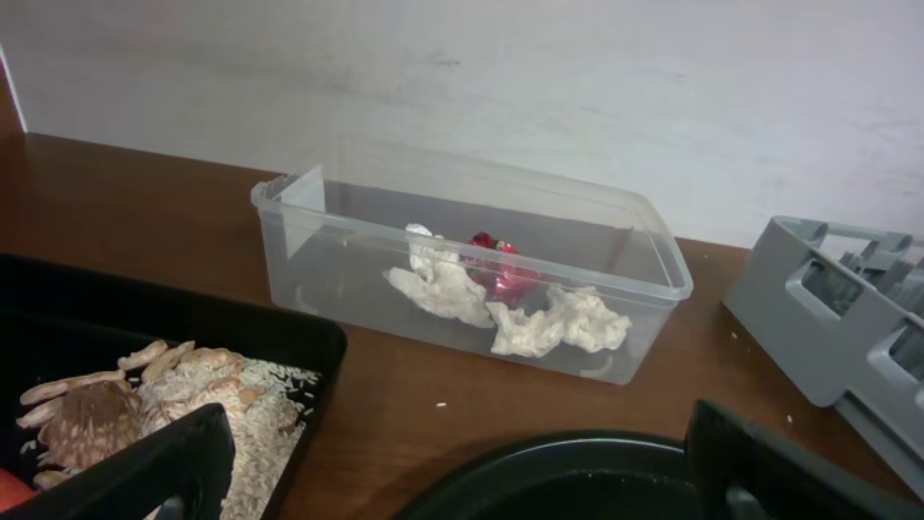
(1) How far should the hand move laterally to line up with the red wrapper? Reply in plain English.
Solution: The horizontal offset in the image from the tool tip to the red wrapper is 3.0 centimeters to the right.
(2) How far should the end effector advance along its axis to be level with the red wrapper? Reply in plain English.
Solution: The fingertips would draw even with the red wrapper after a forward move of 20.5 centimeters.
